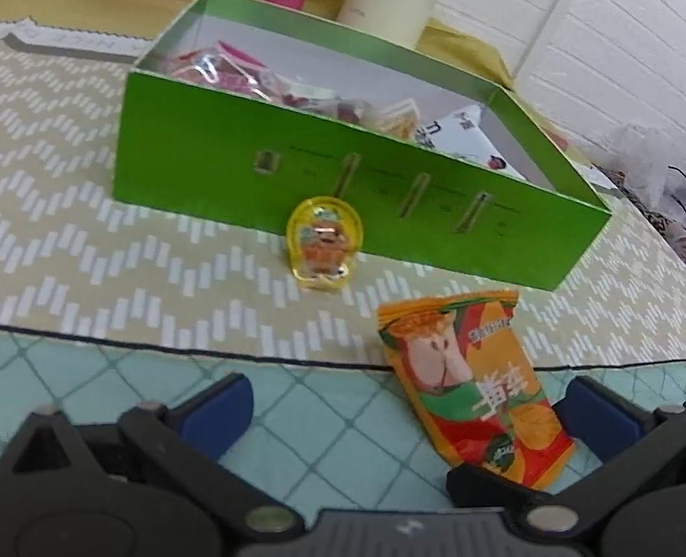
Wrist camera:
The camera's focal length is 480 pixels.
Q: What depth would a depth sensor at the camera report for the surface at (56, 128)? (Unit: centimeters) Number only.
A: 24.6
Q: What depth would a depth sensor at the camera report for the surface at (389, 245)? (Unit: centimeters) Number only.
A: 26.0
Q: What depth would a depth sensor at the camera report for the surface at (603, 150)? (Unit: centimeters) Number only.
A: 100.0
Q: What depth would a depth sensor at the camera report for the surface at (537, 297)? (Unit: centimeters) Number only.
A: 29.2
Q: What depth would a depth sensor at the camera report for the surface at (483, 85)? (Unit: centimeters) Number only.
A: 40.7
